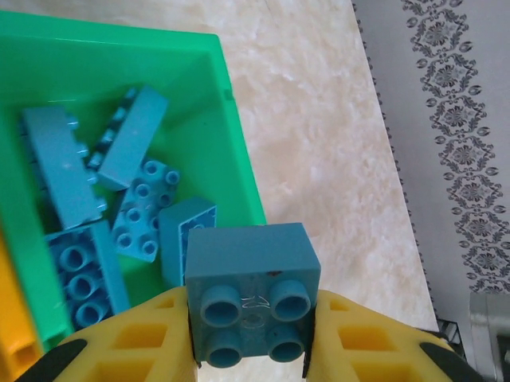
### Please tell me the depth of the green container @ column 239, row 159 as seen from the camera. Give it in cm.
18.2

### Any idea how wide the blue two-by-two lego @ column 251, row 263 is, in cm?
3.3

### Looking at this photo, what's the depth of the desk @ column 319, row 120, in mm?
361

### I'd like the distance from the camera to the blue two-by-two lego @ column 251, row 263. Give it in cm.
7.8

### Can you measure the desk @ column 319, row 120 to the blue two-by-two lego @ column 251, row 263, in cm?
31.1

